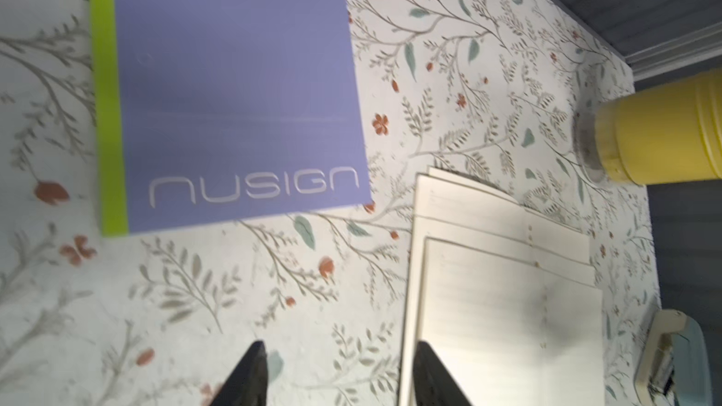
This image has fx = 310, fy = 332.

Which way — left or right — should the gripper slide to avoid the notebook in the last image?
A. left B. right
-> B
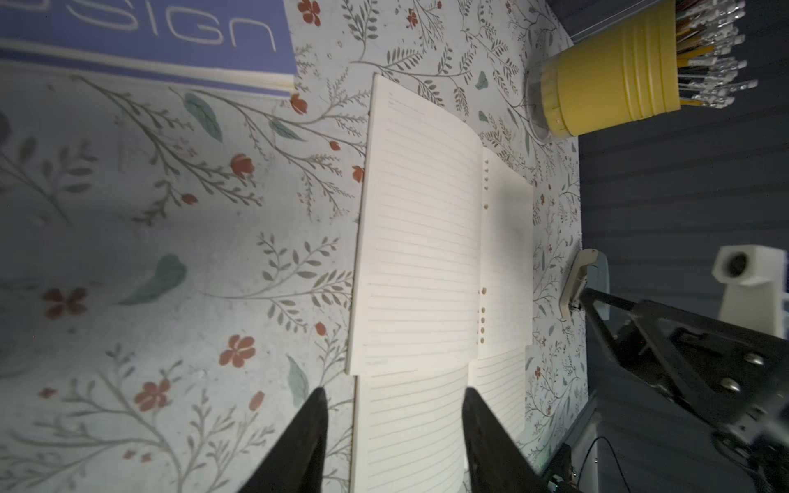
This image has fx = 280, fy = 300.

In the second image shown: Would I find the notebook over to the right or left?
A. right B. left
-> B
